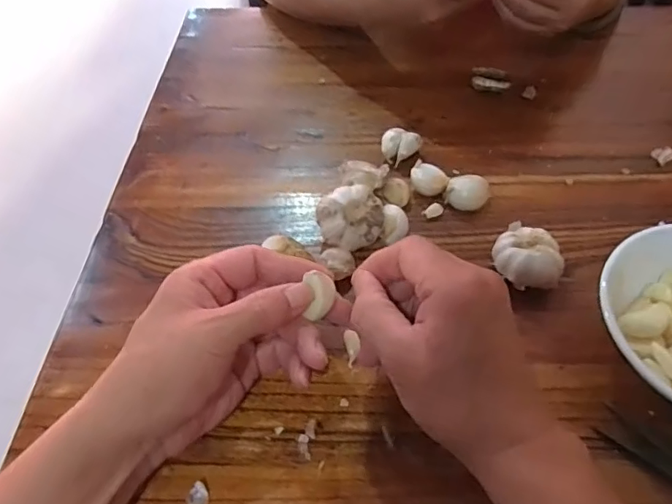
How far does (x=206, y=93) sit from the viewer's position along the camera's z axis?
0.564m

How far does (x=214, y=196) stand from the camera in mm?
470

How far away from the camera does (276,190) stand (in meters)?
0.472

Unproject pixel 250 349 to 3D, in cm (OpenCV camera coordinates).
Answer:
(-5.3, 6.1, 34.0)

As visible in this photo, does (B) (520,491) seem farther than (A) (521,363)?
No

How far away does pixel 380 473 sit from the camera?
320 millimetres

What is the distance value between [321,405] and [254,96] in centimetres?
34.1

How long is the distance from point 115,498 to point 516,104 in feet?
1.562

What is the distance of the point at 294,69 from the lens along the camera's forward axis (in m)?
0.577

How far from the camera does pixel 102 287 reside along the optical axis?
16.14 inches

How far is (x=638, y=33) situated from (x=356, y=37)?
1.105 feet

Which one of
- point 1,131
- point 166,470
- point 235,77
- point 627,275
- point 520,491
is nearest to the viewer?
point 520,491

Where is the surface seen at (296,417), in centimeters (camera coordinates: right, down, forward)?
(-2.5, 10.5, 34.4)

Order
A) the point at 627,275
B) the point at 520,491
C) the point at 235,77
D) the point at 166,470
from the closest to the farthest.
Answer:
the point at 520,491 < the point at 166,470 < the point at 627,275 < the point at 235,77

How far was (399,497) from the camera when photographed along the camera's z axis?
1.021 ft

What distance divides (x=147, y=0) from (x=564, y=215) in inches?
80.75

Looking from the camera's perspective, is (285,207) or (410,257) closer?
(410,257)

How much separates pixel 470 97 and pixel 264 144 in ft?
0.702

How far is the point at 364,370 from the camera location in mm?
361

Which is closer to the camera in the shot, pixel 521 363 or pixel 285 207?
pixel 521 363

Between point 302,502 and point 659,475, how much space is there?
20.9cm

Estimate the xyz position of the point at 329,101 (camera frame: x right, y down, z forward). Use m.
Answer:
(-0.007, -0.152, 0.547)

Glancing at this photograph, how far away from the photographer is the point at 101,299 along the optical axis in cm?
40.3
